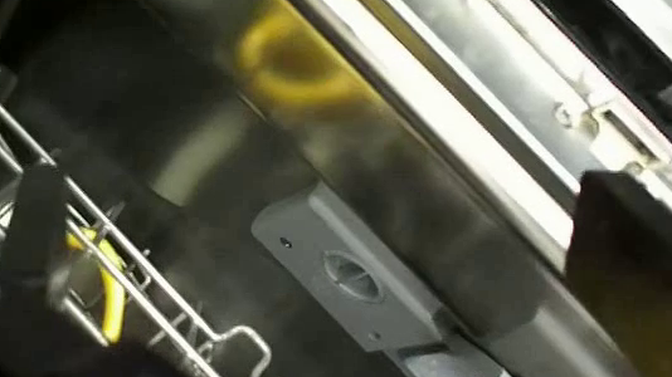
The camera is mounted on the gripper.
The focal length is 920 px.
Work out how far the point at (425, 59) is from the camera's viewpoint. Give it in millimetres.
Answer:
Close to 370 millimetres.
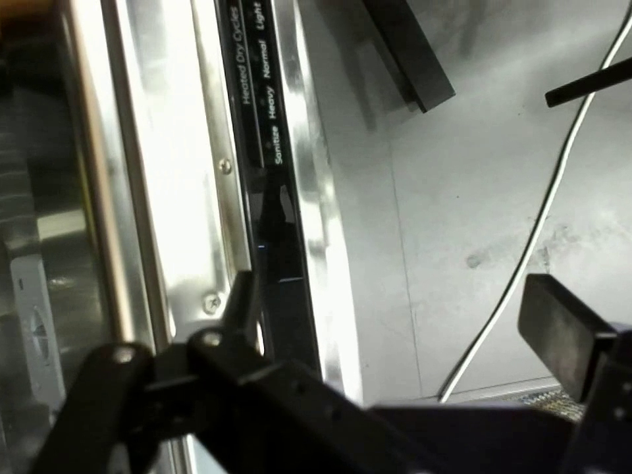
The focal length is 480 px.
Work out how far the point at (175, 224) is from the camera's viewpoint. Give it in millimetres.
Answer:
Close to 203 millimetres.
